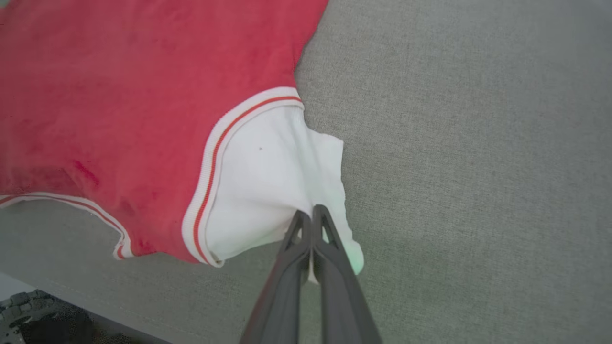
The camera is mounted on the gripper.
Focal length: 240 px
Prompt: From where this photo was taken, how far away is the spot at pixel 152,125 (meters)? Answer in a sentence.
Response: The camera depth at the spot at pixel 152,125 is 0.176 m.

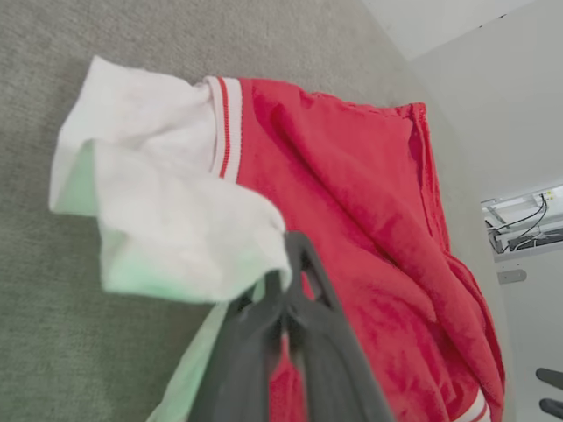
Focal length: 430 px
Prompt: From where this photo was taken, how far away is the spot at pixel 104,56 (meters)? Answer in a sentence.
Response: The camera depth at the spot at pixel 104,56 is 0.153 m.

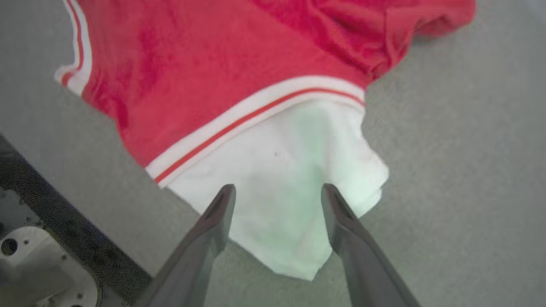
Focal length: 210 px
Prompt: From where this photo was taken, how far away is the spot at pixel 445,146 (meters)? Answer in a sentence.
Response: The camera depth at the spot at pixel 445,146 is 0.170 m.

